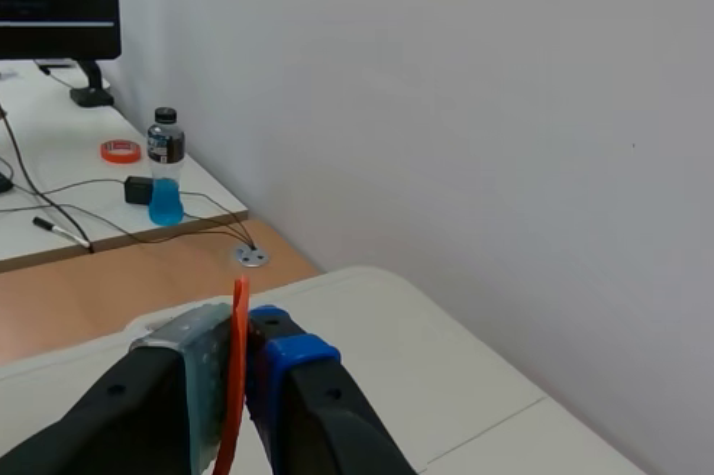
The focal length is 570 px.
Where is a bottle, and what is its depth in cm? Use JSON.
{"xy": [164, 136], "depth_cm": 101.6}
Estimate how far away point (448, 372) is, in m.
0.597
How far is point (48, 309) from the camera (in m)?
0.908
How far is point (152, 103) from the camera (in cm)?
148.1
